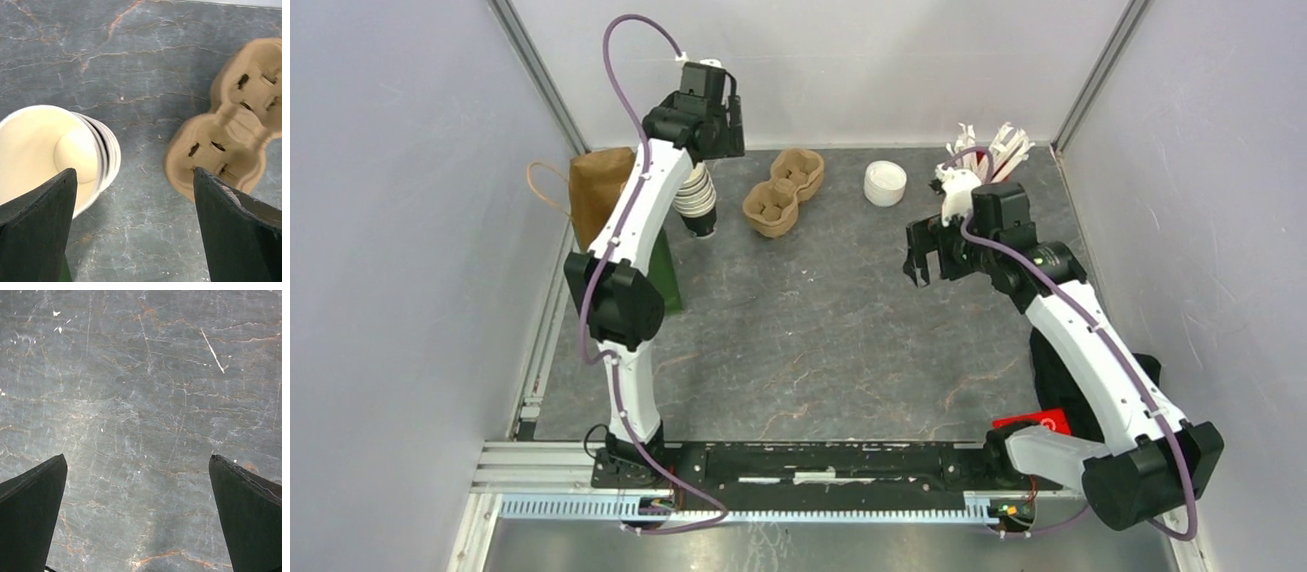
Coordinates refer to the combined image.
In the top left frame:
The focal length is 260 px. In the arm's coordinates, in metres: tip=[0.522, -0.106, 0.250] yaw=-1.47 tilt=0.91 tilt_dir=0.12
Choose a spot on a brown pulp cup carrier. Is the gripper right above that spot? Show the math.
Brown pulp cup carrier: pixel (248, 112)
Spot straight below the gripper: (138, 158)
Error right in the picture ≈ 0.129 m
Error up in the picture ≈ 0.056 m
Picture right, in the arm's axes = (cos(yaw), sin(yaw)) = (cos(-1.47), sin(-1.47)) = (0.101, -0.995)
Picture up, in the arm's axes = (-sin(yaw), cos(yaw)) = (0.995, 0.101)
Move = error right × picture right + error up × picture up = 0.129 × (0.101, -0.995) + 0.056 × (0.995, 0.101) = (0.069, -0.123) m
Goal = tip + move = (0.522, -0.106) + (0.069, -0.123) = (0.591, -0.229) m
Length of the move = √(0.069² + (-0.123)²) = 0.141 m
Lined up (within 0.02 m)? 0.141 ≥ 0.02, so no
